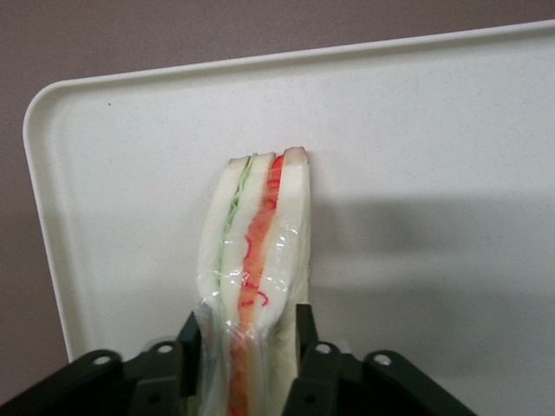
jaw alignment to the sandwich at [256, 261]: 2 mm to the right / 35 mm up
